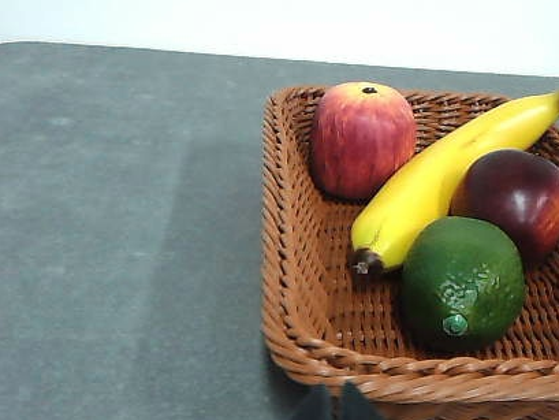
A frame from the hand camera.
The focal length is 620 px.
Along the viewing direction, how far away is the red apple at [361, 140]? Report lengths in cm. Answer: 37.4
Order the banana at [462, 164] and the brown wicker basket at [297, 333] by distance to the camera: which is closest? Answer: brown wicker basket
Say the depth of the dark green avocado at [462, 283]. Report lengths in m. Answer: 0.260
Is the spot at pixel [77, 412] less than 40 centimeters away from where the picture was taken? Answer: Yes
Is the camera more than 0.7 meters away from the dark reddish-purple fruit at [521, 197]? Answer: No
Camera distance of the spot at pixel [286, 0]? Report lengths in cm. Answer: 68.0
